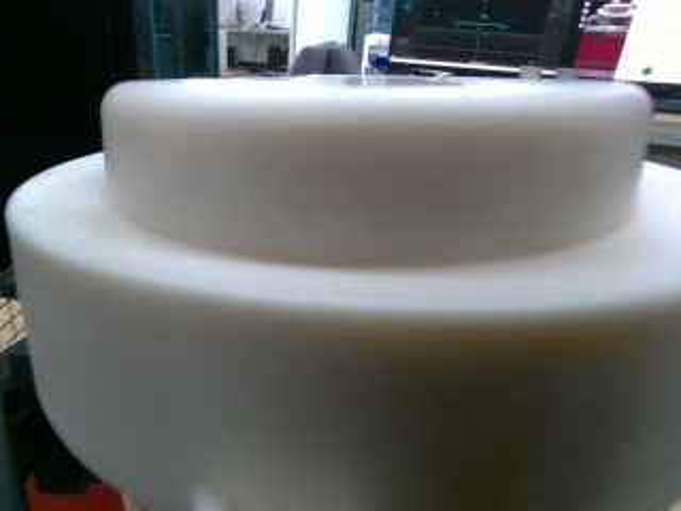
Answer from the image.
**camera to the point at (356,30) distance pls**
~13.8 ft

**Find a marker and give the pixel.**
The camera can't see the marker from here.

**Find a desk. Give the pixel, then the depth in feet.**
(677,118), 4.8 ft

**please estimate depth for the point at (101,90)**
~3.7 ft

